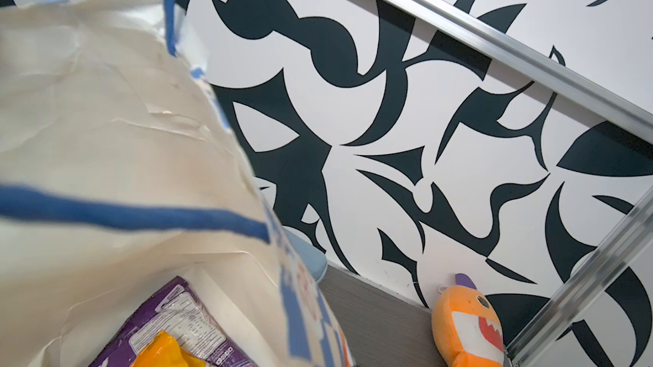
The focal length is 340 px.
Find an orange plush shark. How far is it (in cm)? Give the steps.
Location: (468, 329)
Endpoints: (448, 366), (503, 355)
Size in pixels = √((503 − 448)² + (366 − 355)²) = 56 px
Real size ≈ 8.4 cm
Distance = focal length × real size / size in pixels = 340 × 8.4 / 56 = 51.0 cm
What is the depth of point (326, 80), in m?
0.52
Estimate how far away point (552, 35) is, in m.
0.46
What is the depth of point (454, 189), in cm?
56.1
